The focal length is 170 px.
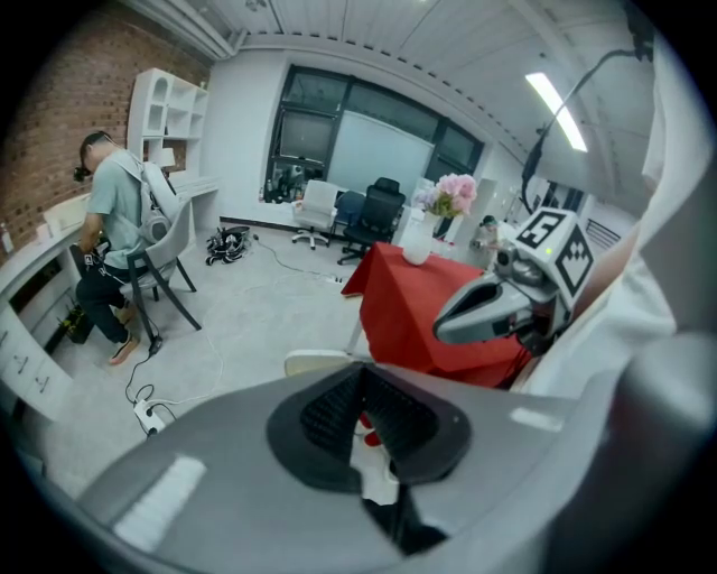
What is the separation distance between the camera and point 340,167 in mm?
2434

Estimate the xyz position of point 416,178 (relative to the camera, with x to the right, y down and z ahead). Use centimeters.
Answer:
(100.9, -181.2, 273.0)

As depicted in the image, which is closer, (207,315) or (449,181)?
(449,181)

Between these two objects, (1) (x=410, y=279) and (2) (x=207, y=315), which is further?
(2) (x=207, y=315)

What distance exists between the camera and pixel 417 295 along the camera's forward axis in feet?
1.508

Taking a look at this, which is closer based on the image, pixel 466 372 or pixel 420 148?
pixel 466 372

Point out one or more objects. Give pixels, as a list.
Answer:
- desk [25, 260]

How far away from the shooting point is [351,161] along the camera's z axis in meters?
2.413

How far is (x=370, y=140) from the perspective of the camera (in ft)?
7.473

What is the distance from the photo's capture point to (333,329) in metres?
1.254

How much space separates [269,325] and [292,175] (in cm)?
246.8

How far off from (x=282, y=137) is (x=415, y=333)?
320.4 centimetres

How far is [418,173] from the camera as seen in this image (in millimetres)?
2680

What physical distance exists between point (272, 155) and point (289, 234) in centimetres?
131.8

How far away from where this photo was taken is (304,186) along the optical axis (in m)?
2.528

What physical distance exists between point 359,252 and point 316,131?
6.741 feet

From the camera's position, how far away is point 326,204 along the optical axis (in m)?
2.294

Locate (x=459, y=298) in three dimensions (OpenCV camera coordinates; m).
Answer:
(0.125, 0.025, 0.195)
